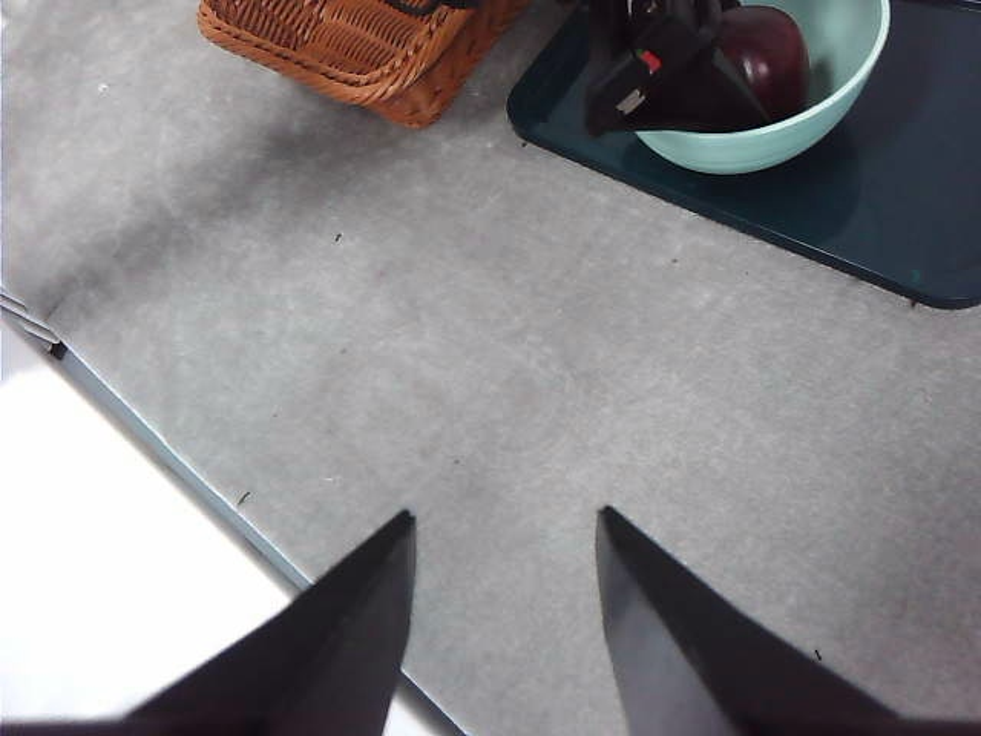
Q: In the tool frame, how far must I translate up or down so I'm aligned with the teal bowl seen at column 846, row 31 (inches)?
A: up: 3.9 inches
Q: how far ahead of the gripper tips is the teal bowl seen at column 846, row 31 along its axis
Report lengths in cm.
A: 24.3 centimetres
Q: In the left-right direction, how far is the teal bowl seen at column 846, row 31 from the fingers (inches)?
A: right: 6.1 inches
